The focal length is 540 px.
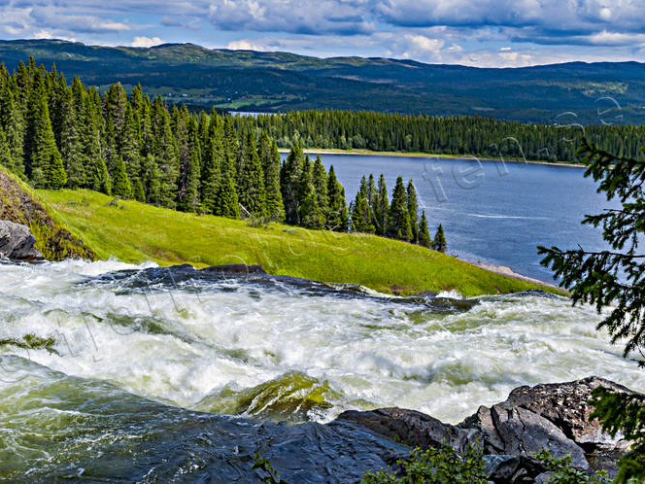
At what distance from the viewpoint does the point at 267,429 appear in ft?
47.3

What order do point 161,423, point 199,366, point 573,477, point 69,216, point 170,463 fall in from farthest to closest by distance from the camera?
point 69,216 → point 199,366 → point 161,423 → point 170,463 → point 573,477

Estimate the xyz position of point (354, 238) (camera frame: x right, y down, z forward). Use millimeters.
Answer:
(3889, -418, 67251)

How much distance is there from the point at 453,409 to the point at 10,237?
31.6 metres

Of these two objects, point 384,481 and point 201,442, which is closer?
point 384,481

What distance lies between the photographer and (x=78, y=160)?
245 feet

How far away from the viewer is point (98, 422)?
13.8 metres

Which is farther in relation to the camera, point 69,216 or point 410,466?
point 69,216

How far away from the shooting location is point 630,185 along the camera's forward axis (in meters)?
7.13

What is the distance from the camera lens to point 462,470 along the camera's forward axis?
885cm

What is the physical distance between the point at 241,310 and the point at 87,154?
59804 millimetres

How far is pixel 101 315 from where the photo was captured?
23472 mm

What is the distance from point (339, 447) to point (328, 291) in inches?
902

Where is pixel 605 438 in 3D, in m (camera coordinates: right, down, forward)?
(7.56, 5.26, 14.68)

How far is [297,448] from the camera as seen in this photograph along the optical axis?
13184 millimetres

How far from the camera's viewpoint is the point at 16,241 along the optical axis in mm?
36339

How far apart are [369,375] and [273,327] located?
6711mm

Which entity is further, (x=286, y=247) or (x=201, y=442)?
(x=286, y=247)

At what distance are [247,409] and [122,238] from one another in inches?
1621

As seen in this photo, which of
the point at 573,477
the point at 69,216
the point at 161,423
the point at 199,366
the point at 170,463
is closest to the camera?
the point at 573,477

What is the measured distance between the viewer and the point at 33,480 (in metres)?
10.6

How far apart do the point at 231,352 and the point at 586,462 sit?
540 inches

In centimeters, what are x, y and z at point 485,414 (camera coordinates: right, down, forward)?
(443, 470, 1489)
